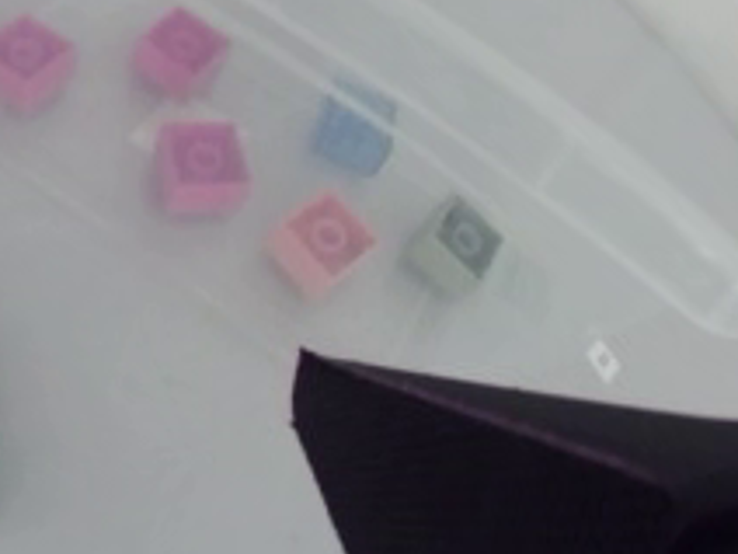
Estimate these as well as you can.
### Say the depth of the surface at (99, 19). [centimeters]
It's 20.0 centimeters away.

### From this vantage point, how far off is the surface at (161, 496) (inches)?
The camera is 10.2 inches from the surface at (161, 496).

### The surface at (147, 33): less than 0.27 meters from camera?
yes

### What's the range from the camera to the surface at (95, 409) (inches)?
That's 10.3 inches.

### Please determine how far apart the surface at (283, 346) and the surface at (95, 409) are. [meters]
Somewhere around 0.076 meters.

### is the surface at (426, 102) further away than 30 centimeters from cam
no

